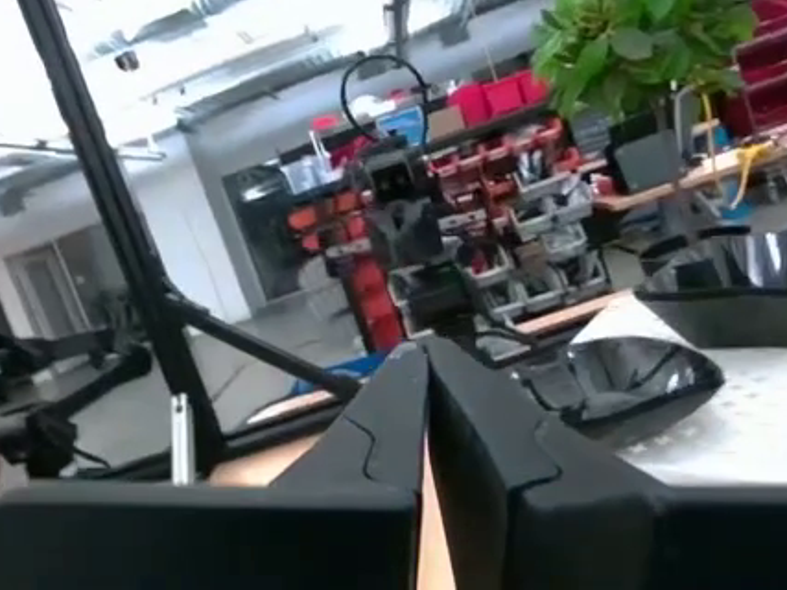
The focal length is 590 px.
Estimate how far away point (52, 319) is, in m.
4.38
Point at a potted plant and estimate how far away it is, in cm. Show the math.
Position in the image: (646, 24)
Endpoints: (541, 20), (752, 33)
Size in pixels = √((752 - 541)² + (33 - 20)²) = 211 px
True size ≈ 20.8 cm
Depth = focal length × true size / size in pixels = 590 × 20.8 / 211 = 58.2 cm
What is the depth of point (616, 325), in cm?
39.2
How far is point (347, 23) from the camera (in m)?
4.27
